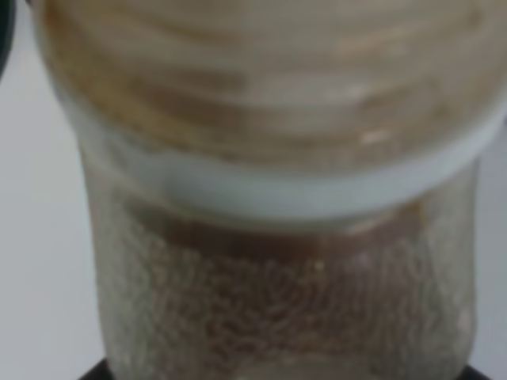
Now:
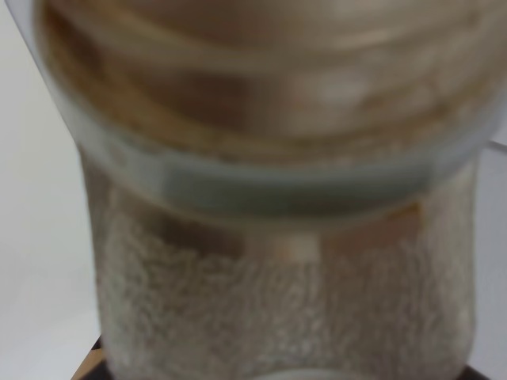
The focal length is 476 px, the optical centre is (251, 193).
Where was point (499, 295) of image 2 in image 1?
out of view
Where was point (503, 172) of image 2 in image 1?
out of view
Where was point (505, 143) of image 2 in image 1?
out of view
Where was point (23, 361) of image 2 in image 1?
out of view
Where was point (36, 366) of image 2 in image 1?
out of view
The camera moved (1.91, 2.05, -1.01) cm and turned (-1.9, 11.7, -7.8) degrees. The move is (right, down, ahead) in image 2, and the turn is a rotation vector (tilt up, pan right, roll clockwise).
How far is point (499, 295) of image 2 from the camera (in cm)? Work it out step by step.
Match in image 1: out of view, so can't triangulate
Depth by eye ≈ 40.9 cm
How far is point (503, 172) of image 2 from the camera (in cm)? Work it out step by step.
Match in image 1: out of view, so can't triangulate
Depth by eye ≈ 41.5 cm
